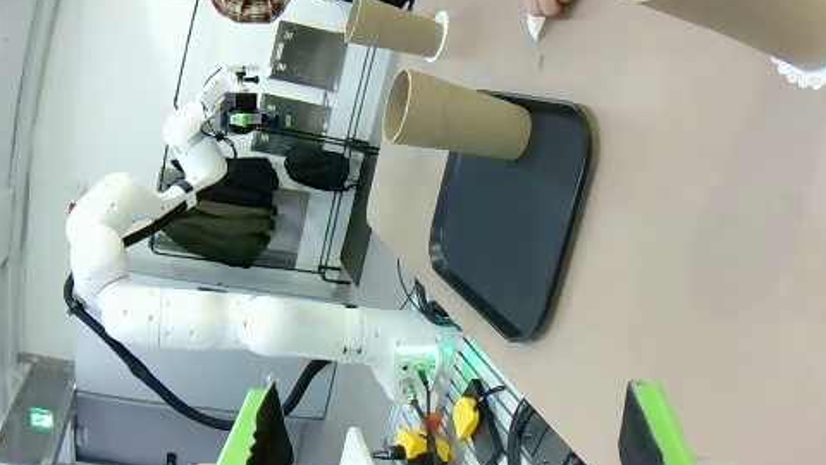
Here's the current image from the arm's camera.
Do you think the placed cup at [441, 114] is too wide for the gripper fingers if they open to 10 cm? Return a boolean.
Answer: False
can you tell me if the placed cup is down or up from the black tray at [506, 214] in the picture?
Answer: up
